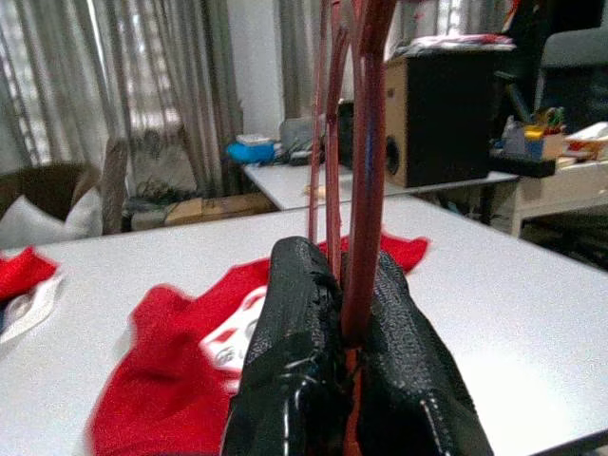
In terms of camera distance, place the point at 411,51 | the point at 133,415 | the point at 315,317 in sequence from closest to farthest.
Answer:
the point at 315,317
the point at 133,415
the point at 411,51

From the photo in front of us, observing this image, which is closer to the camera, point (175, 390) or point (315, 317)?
point (315, 317)

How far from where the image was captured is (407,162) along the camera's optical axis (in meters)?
1.005

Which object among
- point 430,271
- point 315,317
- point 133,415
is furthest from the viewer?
point 430,271

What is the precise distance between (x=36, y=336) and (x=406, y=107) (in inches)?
34.70

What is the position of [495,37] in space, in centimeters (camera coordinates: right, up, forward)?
(48.6, 46.2, 95.4)

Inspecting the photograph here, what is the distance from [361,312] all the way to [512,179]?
1179mm

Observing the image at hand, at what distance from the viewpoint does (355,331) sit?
62 mm

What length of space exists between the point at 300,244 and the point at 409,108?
96.2 centimetres

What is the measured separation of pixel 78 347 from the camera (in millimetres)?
451

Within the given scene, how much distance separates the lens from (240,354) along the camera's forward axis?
352 millimetres

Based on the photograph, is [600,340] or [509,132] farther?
[509,132]

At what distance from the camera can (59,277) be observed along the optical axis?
62.0cm

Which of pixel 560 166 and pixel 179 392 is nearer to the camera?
pixel 179 392

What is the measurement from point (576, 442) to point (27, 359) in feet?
1.776

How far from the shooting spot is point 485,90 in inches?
38.91

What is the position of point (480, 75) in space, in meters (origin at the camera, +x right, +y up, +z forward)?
(0.455, 0.373, 0.972)

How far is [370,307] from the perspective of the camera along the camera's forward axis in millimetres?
62

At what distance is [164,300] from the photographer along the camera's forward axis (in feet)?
1.507

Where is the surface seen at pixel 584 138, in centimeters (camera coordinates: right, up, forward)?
(89.2, 26.3, 119.7)

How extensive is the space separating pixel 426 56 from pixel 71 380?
3.120ft

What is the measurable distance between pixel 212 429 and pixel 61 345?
0.898 feet

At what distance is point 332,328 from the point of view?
6.2 cm
